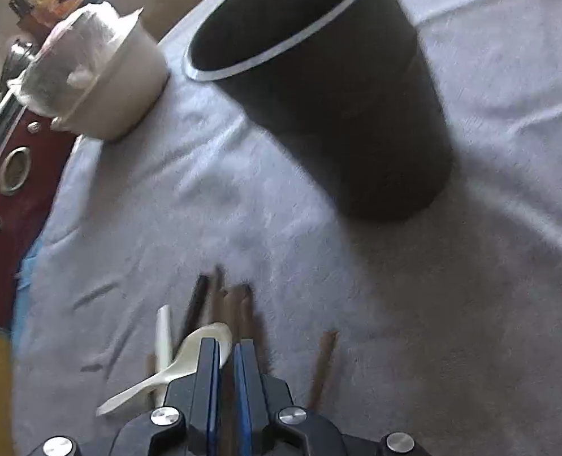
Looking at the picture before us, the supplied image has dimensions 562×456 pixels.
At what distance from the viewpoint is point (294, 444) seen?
7.1cm

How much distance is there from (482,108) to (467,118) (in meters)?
0.011

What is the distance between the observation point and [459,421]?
103 mm

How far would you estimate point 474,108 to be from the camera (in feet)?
0.500

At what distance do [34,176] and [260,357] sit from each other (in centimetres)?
60.6

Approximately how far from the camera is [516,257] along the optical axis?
11.7 cm

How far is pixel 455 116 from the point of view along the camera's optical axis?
0.157 m

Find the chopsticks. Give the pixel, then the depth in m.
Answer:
(243, 305), 0.179 m

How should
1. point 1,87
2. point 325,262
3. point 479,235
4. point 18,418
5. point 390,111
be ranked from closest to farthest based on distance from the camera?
point 390,111
point 479,235
point 325,262
point 18,418
point 1,87

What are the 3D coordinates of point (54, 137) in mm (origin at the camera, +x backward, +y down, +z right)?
(-601, -204, -465)

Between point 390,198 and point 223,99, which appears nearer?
point 390,198

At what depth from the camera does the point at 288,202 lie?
0.645ft

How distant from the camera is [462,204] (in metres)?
0.139

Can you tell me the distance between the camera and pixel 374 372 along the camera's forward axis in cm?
13.0

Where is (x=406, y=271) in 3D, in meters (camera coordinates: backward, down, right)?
(-0.142, 0.018, 0.054)

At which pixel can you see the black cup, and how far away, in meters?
[333,85], 0.091 meters

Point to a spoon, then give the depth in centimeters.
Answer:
[181, 361], 18.0 centimeters

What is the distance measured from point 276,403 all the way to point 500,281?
0.098 m

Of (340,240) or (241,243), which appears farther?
(241,243)
